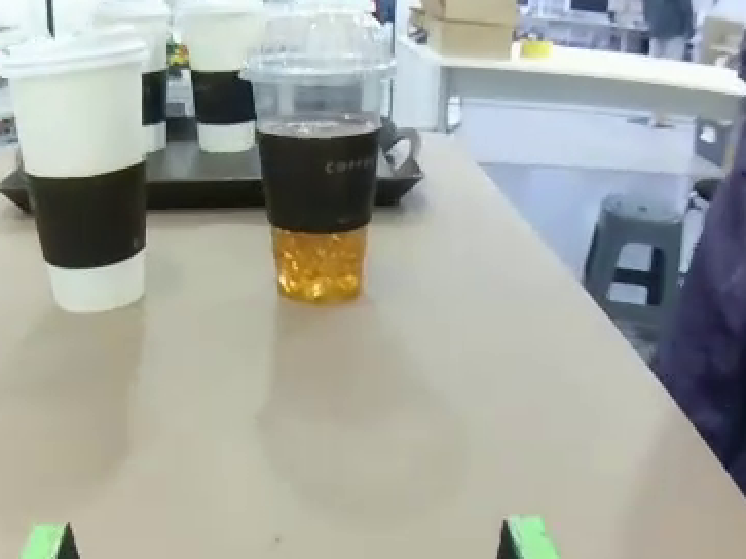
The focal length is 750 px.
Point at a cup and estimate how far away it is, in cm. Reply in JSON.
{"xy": [77, 87], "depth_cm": 38.4}
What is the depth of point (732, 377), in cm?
37.3
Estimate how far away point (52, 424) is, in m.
0.347
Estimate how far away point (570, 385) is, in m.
0.375
